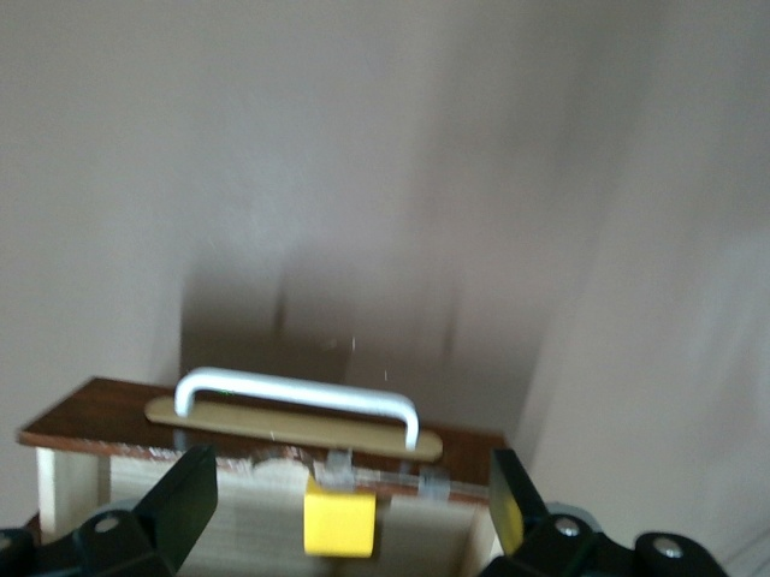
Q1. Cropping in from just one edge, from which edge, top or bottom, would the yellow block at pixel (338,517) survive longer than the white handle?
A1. top

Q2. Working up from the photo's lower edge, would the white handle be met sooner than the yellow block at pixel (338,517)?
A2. no

